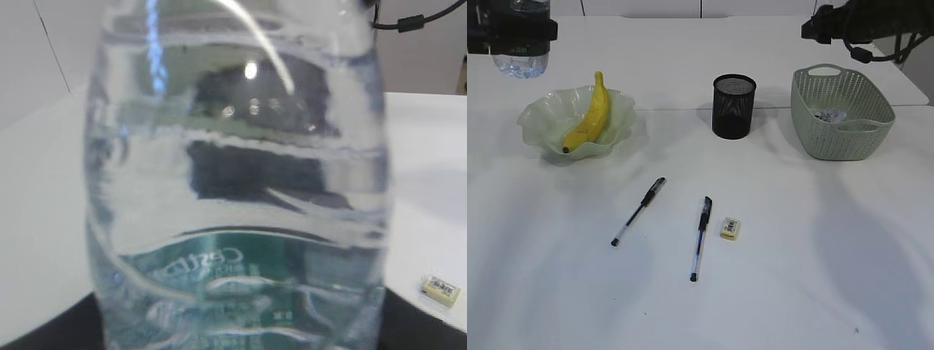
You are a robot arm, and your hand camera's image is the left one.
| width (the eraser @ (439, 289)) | 22 millimetres |
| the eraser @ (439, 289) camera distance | 392 millimetres |
